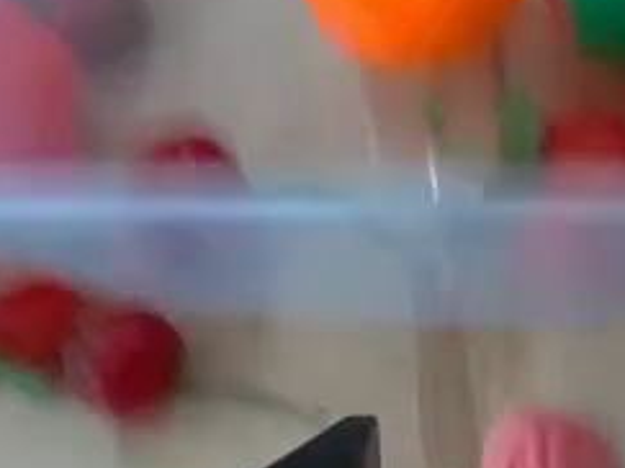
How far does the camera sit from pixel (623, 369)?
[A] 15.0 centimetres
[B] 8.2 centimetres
[A]
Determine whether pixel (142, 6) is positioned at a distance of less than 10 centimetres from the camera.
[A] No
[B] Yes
[A]
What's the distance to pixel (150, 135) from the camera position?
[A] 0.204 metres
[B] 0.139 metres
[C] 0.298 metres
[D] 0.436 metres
[A]
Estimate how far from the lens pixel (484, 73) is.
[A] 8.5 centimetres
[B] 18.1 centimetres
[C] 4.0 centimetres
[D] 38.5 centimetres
[B]
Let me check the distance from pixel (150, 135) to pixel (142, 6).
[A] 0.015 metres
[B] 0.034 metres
[B]
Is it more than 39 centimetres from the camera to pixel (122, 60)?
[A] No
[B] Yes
[A]
